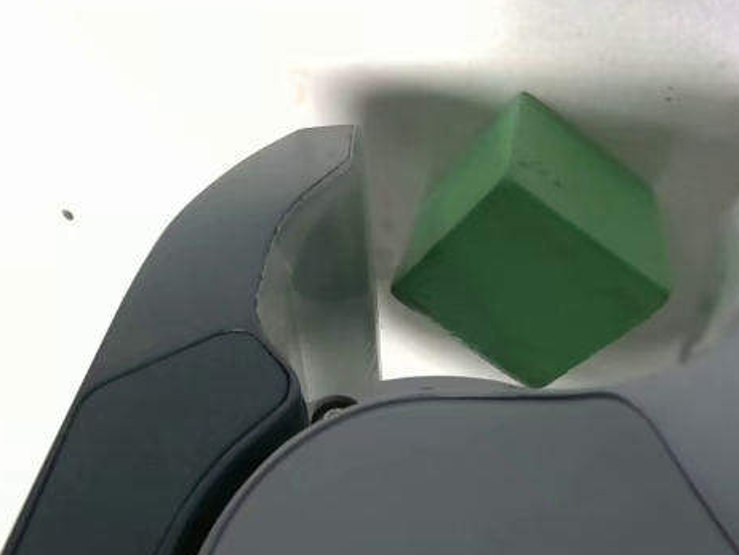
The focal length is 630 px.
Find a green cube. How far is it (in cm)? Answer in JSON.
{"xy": [531, 245], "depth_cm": 11.6}
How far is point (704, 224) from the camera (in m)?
0.15
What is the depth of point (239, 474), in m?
0.06
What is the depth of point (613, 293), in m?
0.12
